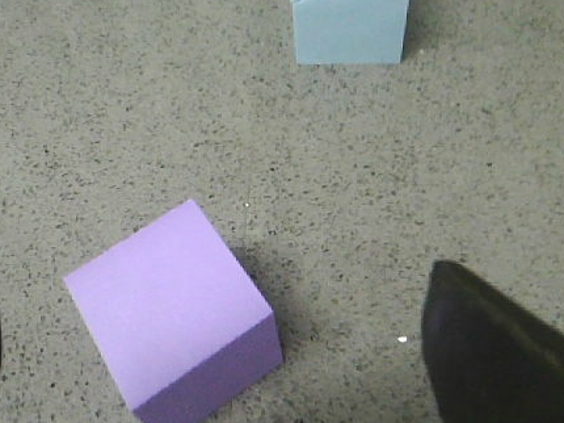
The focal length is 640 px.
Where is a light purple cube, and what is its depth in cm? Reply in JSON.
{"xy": [173, 317], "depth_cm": 24.2}
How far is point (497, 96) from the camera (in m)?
0.349
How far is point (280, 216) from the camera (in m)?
0.326
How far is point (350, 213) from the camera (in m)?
0.321
